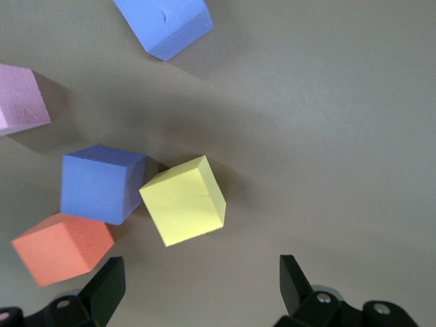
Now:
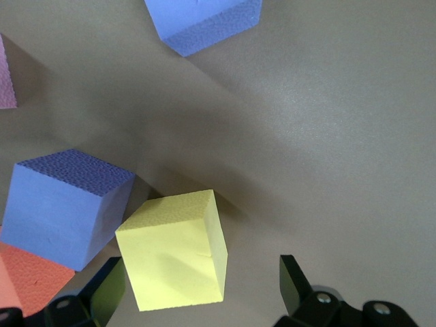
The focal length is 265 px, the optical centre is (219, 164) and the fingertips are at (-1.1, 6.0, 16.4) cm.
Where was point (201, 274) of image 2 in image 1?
[204, 209]
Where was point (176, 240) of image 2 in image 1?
[182, 187]
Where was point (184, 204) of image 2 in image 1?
[184, 166]
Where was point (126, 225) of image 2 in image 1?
[146, 185]
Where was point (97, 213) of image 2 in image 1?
[125, 180]
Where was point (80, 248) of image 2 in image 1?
[117, 208]
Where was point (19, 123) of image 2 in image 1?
[54, 133]
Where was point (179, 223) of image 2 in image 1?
[182, 174]
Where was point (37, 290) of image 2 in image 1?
[91, 250]
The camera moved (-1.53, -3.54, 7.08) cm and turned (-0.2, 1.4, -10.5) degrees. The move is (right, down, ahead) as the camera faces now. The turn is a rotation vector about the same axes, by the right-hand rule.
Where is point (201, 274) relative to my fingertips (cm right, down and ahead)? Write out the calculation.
Match in image 1: (204, 209)
Lens distortion: small
Without the rotation = (204, 209) rotated by (0.2, -1.4, 10.5) degrees = (190, 204)
Disparity in y = 204 - 274 = -70 px
Pixels from centre = 204 - 164 = 40 px
Depth = (focal length * move down - pixels from centre * move ahead) / disparity = (265 * (-3.54) - 40 * 7.08) / (-70) = (-938.1 - 283.2) / (-70) = -1221.3 / (-70) = 17.4 cm
Right of the camera = (x - centre x) * depth / focal length = (201 - 219) * 17.4 / 265 = -1.2 cm
Down from the camera = (y - centre y) * depth / focal length = (274 - 164) * 17.4 / 265 = 7.2 cm
From the fingertips = (right, down, depth) - fingertips = (-1.2, 7.2, 17.4) - (-1.1, 6.0, 16.4) = (-0.1, 1.2, 1.0) cm
Between the fingers? maybe
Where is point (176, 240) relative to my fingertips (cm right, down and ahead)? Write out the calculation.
Match in image 1: (182, 187)
Lens distortion: small
Without the rotation = (182, 187) rotated by (0.2, -1.4, 10.5) degrees = (172, 178)
Disparity in y = 178 - 240 = -62 px
Pixels from centre = 178 - 164 = 14 px
Depth = (focal length * move down - pixels from centre * move ahead) / disparity = (265 * (-3.54) - 14 * 7.08) / (-62) = (-938.1 - 99.12) / (-62) = -1037.22 / (-62) = 16.7 cm
Right of the camera = (x - centre x) * depth / focal length = (176 - 219) * 16.7 / 265 = -2.7 cm
Down from the camera = (y - centre y) * depth / focal length = (240 - 164) * 16.7 / 265 = 4.8 cm
From the fingertips = (right, down, depth) - fingertips = (-2.7, 4.8, 16.7) - (-1.1, 6.0, 16.4) = (-1.6, -1.2, 0.3) cm
Between the fingers? maybe
